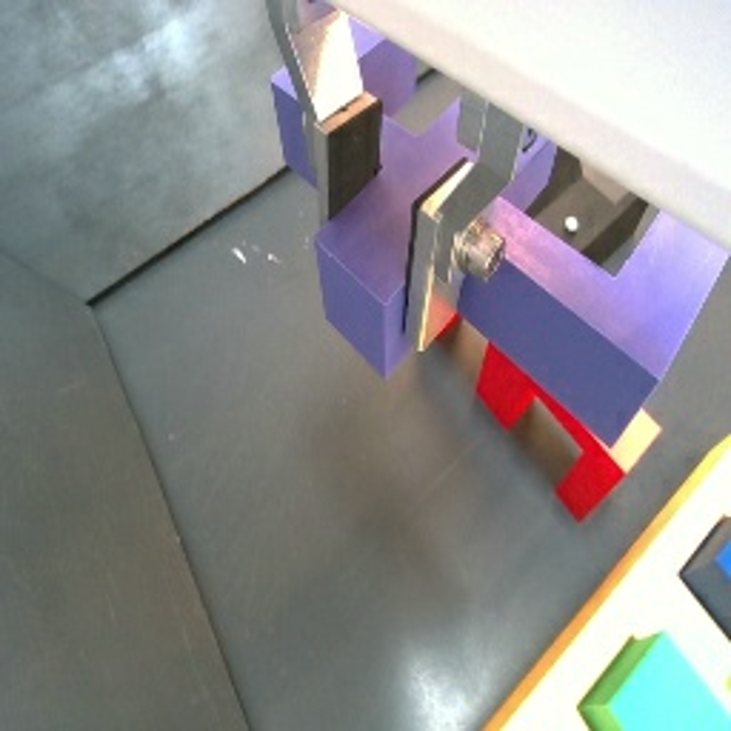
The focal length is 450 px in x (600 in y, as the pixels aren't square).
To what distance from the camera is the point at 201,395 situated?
336mm

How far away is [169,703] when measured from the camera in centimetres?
22.5

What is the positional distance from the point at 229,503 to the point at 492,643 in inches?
7.03

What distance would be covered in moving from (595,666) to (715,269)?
0.144 m

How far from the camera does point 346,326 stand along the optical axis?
0.551 feet

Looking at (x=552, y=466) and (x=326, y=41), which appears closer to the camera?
(x=326, y=41)

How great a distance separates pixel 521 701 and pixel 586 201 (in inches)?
12.20

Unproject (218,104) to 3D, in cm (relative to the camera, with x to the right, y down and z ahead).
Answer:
(-12.1, -17.3, 38.8)

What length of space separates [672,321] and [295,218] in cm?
32.1

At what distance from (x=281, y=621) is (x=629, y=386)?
0.220m

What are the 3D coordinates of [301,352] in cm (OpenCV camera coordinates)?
(-4.3, -0.9, 34.6)

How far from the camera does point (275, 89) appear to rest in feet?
0.643

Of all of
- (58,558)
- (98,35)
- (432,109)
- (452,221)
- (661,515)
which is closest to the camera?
(452,221)

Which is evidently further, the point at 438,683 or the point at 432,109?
the point at 432,109

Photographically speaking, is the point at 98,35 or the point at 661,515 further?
the point at 98,35

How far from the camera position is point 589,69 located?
0.199 ft

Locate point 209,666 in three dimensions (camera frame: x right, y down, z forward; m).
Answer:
(-0.082, 0.125, 0.249)

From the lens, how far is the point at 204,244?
1.297ft

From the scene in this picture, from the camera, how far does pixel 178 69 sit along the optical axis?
0.372m

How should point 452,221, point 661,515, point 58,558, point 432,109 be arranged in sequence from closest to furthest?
point 452,221 → point 58,558 → point 661,515 → point 432,109

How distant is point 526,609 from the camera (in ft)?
0.873

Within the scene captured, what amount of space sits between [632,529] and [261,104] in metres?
0.385

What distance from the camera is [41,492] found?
249 millimetres
